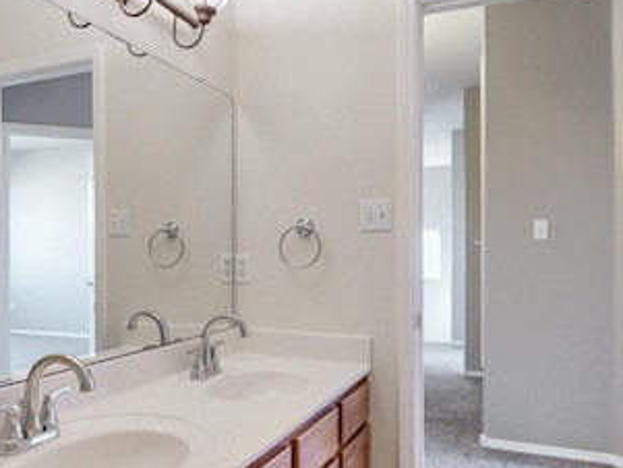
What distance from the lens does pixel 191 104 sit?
2.16 m

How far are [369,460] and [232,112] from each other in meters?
1.36

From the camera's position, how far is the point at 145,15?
1.89 meters

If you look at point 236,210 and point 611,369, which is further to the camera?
point 611,369

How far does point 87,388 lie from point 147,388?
693 mm

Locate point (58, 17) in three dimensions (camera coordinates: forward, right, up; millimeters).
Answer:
(1499, -640, 548)

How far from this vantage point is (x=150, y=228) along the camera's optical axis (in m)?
1.94

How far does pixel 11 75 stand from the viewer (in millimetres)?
1360

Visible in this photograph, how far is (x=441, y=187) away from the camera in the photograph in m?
8.03

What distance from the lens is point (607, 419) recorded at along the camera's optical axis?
11.6 ft

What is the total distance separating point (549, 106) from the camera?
3.65m

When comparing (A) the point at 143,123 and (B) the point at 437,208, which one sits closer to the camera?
(A) the point at 143,123

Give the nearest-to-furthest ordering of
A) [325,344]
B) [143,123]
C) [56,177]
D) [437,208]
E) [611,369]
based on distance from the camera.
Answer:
[56,177], [143,123], [325,344], [611,369], [437,208]

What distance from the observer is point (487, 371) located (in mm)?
3759

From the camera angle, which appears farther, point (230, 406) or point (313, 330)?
point (313, 330)

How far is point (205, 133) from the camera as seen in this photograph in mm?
2246

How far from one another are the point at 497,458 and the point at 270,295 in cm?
188

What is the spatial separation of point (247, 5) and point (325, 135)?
0.62 m

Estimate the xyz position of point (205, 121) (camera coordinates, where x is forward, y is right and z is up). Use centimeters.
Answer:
(225, -40, 41)

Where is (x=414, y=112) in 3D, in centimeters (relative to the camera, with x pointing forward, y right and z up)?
(221, 32, 40)

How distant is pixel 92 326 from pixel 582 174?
283 cm

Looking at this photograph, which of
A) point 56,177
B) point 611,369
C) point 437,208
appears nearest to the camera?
point 56,177

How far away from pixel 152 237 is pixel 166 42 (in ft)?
2.10
